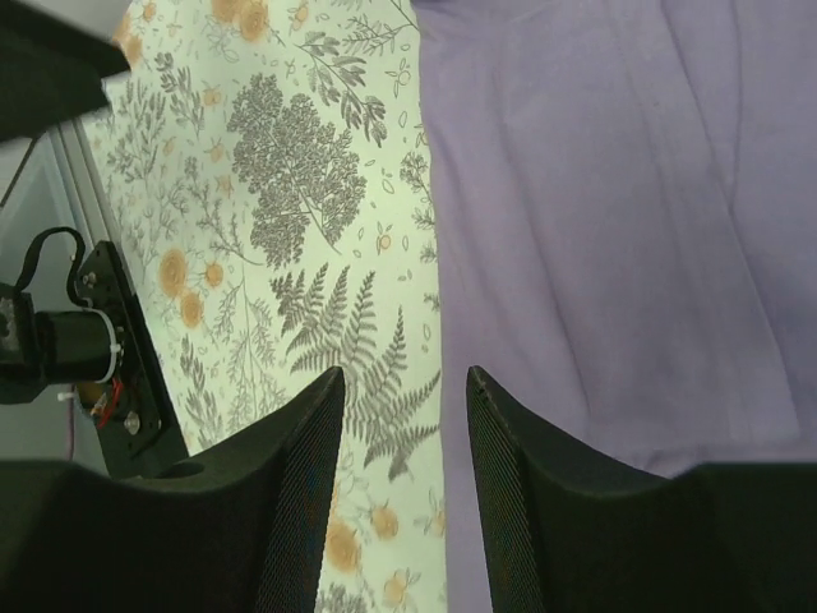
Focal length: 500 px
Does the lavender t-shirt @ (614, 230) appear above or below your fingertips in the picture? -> above
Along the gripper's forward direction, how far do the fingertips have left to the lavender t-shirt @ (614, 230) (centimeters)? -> 8.9
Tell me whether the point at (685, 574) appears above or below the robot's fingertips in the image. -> below
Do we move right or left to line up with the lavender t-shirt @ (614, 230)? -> right
